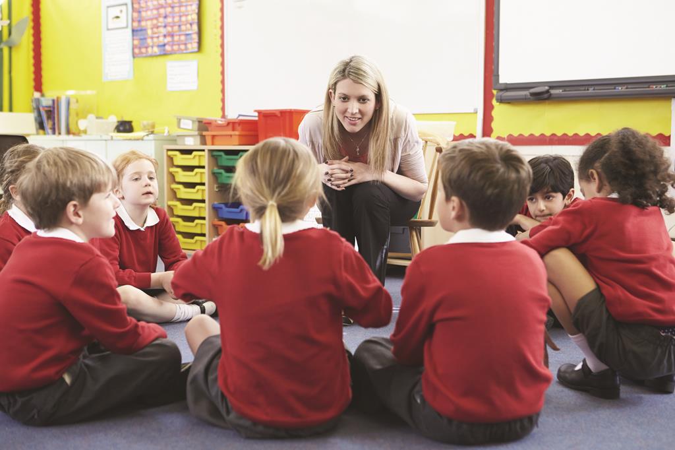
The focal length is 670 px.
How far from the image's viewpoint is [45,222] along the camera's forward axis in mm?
1343

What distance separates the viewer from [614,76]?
2.97m

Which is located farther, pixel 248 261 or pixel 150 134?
pixel 150 134

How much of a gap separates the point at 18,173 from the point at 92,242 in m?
0.31

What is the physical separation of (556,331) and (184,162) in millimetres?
2470

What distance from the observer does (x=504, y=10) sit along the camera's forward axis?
10.4 ft

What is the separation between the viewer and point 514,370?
1190mm

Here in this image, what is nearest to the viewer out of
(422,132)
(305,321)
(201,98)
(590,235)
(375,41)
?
(305,321)

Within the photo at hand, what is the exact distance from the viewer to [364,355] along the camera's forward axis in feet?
4.68

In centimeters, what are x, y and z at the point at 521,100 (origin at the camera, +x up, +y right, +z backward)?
(59, 87, -317)

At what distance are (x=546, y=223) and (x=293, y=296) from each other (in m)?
0.97

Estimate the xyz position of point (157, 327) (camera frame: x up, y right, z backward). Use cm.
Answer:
(-23, -40, -150)

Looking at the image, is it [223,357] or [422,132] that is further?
[422,132]

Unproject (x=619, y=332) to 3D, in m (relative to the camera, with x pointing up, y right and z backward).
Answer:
(-0.24, 0.64, -1.51)

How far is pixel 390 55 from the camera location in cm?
355

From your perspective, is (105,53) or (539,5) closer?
(539,5)

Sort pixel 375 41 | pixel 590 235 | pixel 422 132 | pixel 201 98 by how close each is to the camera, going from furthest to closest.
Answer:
pixel 201 98, pixel 375 41, pixel 422 132, pixel 590 235

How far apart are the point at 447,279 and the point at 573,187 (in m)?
1.12

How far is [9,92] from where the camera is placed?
16.1 ft

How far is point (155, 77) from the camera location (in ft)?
14.9

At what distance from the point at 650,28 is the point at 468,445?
2.32 meters

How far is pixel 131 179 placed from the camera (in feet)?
7.11

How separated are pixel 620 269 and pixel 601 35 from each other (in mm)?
1830
